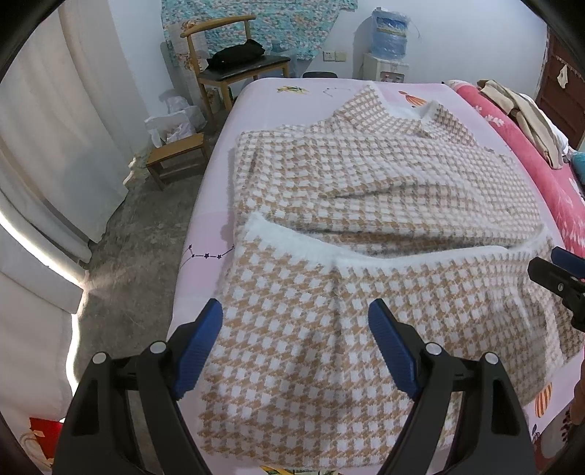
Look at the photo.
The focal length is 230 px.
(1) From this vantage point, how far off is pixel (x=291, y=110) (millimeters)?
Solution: 350 mm from the camera.
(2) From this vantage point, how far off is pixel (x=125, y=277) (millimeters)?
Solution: 743 mm from the camera.
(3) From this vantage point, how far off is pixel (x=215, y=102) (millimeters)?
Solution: 1276 mm from the camera.
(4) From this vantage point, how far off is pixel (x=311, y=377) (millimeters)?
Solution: 135 mm from the camera.
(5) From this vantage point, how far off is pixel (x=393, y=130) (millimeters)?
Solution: 277 mm from the camera.
